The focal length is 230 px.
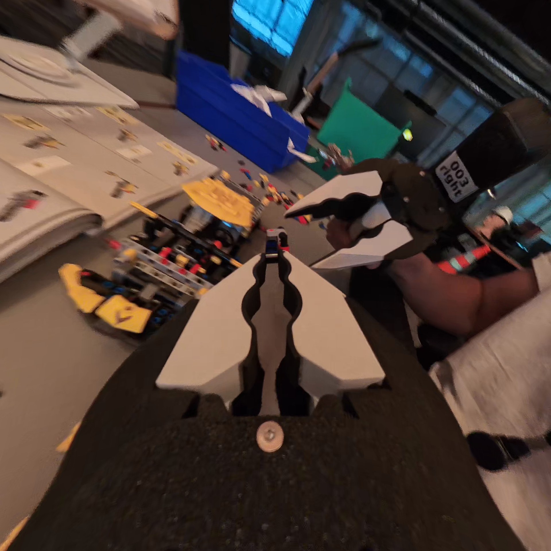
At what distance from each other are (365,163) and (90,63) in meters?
0.60

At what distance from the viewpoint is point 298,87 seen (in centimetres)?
269.6

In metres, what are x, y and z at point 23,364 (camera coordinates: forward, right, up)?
(0.129, -0.141, -0.050)

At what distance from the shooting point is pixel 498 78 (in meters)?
4.20

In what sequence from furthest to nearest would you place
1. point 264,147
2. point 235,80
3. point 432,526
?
1. point 235,80
2. point 264,147
3. point 432,526

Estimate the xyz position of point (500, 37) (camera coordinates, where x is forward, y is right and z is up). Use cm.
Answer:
(359.5, 350.5, 370.1)

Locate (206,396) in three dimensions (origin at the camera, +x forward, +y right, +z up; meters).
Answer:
(0.061, -0.018, -0.032)

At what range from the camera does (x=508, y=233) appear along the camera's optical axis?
2.80 m

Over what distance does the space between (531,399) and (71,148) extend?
1.894ft

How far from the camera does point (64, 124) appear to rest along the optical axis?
286 mm

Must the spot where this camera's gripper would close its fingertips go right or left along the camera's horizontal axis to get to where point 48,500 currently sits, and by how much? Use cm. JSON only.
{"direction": "left", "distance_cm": 4.4}

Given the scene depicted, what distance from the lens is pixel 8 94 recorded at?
0.894 feet

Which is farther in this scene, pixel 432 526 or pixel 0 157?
pixel 0 157

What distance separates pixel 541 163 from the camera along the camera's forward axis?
4788 mm

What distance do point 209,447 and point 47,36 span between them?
11.176 feet

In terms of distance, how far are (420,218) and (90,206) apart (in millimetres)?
308

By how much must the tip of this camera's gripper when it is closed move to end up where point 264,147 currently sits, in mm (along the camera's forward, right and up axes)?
(359, -24, 268)

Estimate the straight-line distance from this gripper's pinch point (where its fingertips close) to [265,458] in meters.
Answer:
0.12

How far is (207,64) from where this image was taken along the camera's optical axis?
552mm

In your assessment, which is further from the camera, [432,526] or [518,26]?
[518,26]

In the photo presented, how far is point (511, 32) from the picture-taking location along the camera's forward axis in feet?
11.49

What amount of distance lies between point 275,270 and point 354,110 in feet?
4.39

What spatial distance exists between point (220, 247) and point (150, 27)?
395mm

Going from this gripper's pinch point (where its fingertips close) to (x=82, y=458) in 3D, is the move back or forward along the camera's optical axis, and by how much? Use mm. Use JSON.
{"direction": "back", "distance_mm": 103}

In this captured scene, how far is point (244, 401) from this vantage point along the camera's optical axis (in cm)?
17.3

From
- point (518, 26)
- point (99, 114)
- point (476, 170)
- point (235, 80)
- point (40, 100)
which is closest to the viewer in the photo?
point (476, 170)
